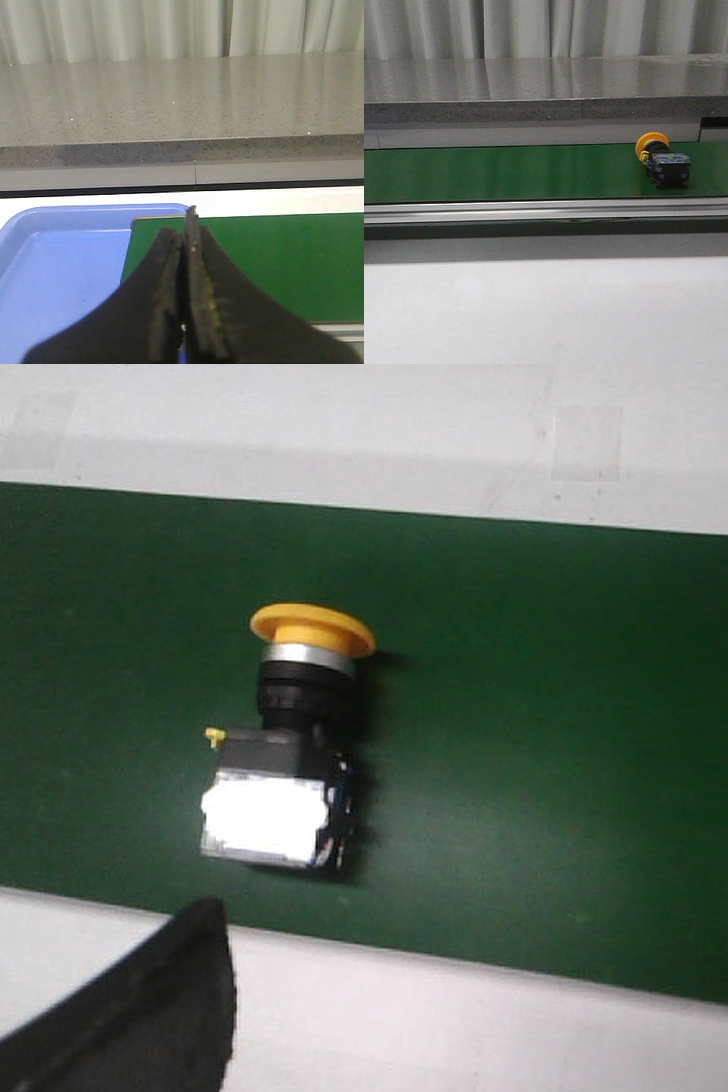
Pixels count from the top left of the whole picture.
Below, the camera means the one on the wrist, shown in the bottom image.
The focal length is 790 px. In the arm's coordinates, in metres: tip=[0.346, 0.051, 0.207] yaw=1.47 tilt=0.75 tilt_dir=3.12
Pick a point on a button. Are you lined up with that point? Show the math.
Button: pixel (293, 766)
Going straight down, the gripper lands at: (536, 1013)
Gap right in the image ≈ -0.068 m
Gap up in the image ≈ 0.065 m
Image right, in the arm's axes = (cos(yaw), sin(yaw)) = (cos(1.47), sin(1.47)) = (0.101, 0.995)
Image up, in the arm's axes = (-sin(yaw), cos(yaw)) = (-0.995, 0.101)
Move = gap right · image right + gap up · image up = -0.068 · (0.101, 0.995) + 0.065 · (-0.995, 0.101) = (-0.072, -0.061) m
Target = tip + move = (0.346, 0.051) + (-0.072, -0.061) = (0.274, -0.010) m
Length of the move = √((-0.072)² + (-0.061)²) = 0.094 m
Lined up (within 0.02 m)? 0.094 ≥ 0.02, so no
